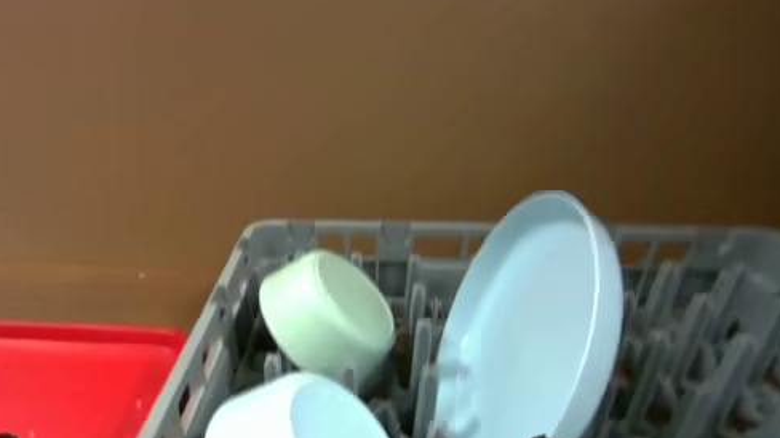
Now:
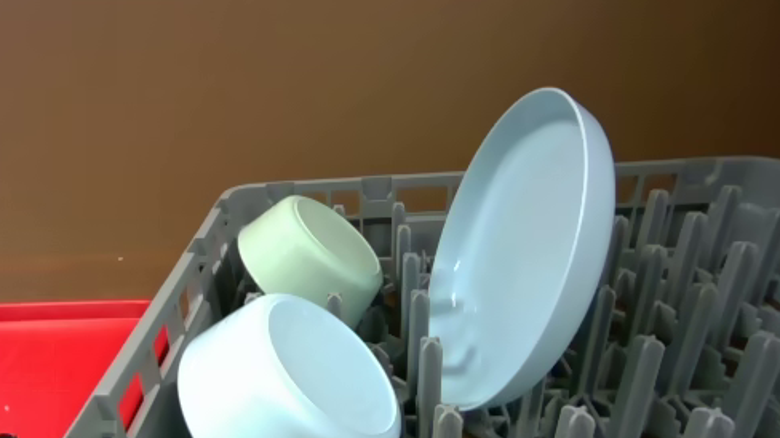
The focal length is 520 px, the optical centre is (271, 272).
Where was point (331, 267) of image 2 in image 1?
[349, 333]
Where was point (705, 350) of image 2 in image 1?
[700, 435]
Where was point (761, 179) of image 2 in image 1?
[772, 256]
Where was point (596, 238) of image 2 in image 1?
[602, 366]
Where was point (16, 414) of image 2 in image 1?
out of view
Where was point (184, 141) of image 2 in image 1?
[209, 169]
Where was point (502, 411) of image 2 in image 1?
out of view
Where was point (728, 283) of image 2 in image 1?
[728, 371]
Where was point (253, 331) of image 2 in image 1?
[276, 421]
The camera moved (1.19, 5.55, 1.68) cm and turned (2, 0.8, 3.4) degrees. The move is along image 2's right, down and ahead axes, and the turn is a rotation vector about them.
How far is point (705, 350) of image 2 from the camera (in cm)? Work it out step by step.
Match in image 1: (700, 435)
Lens distortion: small
With the camera's turn undone = (700, 435) rotated by (-2, -0.8, -3.4) degrees = (702, 428)
Parallax in y = 428 - 350 = 78 px
Pixels from centre = 428 - 272 = 156 px
Depth = (focal length · move down - pixels from centre · move ahead) / parallax = (520 · 5.55 - 156 · 1.68) / 78 = (2886 - 262.08) / 78 = 2623.92 / 78 = 33.6 cm
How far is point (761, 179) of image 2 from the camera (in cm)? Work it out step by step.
Match in image 1: (772, 256)
Lens distortion: small
With the camera's turn undone = (772, 256) rotated by (-2, -0.8, -3.4) degrees = (756, 245)
Parallax in y = 245 - 179 = 66 px
Pixels from centre = 245 - 272 = -27 px
Depth = (focal length · move down - pixels from centre · move ahead) / parallax = (520 · 5.55 - (-27) · 1.68) / 66 = (2886 - (-45.36)) / 66 = 2931.36 / 66 = 44.4 cm
